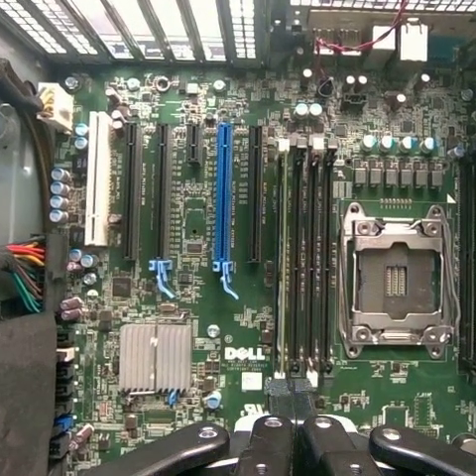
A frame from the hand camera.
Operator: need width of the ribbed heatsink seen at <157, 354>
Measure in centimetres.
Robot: The breadth of the ribbed heatsink seen at <157, 354> is about 4.4 centimetres.
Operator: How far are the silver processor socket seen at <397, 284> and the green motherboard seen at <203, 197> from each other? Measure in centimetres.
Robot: The real-world distance between the silver processor socket seen at <397, 284> and the green motherboard seen at <203, 197> is approximately 14.2 centimetres.
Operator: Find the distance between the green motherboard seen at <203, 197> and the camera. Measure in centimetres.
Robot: From the viewpoint of this photo, the green motherboard seen at <203, 197> is 26.3 centimetres away.
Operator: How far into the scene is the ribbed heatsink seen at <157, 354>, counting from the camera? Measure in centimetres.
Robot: The distance between the lens and the ribbed heatsink seen at <157, 354> is 25.0 centimetres.
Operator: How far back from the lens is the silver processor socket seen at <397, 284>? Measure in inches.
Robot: The silver processor socket seen at <397, 284> lies at roughly 10.3 inches from the camera.
